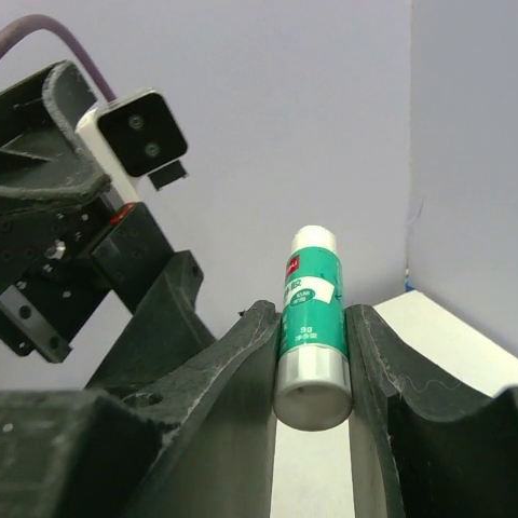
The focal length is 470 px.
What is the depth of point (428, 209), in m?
0.81
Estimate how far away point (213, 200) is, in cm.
66.5
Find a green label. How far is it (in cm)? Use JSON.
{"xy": [314, 312], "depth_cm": 12.8}
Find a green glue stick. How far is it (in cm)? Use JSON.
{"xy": [314, 382], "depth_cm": 10.9}
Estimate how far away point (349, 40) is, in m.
0.68
